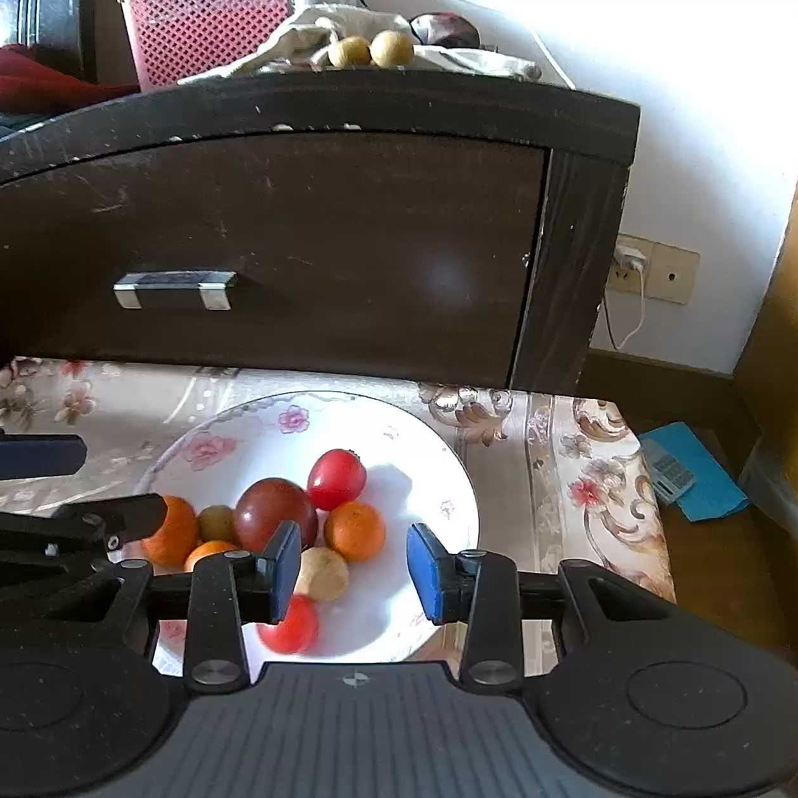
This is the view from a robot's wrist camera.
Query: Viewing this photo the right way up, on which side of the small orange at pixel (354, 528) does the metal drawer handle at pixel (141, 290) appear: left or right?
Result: Left.
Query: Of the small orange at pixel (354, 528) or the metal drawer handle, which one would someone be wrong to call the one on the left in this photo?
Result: The small orange.
